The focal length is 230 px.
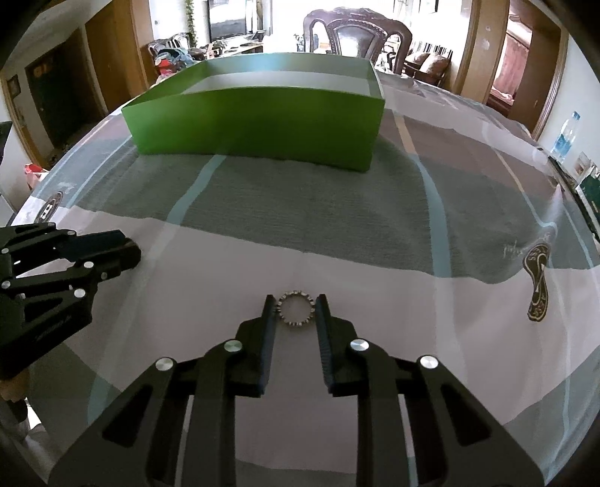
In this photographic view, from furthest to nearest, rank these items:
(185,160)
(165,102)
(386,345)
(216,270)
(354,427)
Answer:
(185,160) → (165,102) → (216,270) → (386,345) → (354,427)

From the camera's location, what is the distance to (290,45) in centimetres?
331.5

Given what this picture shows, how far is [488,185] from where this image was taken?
20.6 centimetres

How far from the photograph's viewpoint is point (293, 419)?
0.093 metres

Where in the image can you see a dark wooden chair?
[357,36]

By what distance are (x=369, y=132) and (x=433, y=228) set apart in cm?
9.2

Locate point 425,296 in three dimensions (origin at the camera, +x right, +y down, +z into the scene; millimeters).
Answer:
(83, 34, 130)

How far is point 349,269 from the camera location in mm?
143

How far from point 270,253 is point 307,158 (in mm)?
101

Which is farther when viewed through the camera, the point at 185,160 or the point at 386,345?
the point at 185,160

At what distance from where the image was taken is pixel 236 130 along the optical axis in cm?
18.5

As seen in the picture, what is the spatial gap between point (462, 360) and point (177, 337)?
176mm

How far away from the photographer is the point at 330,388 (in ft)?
0.210

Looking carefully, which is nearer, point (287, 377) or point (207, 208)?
point (287, 377)

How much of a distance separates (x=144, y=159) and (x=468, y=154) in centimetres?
43.2

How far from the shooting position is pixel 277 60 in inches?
10.85

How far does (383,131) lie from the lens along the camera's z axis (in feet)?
0.822

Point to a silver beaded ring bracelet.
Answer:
[294,309]

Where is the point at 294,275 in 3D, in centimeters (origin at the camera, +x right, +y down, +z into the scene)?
(-0.1, 1.9, 14.1)
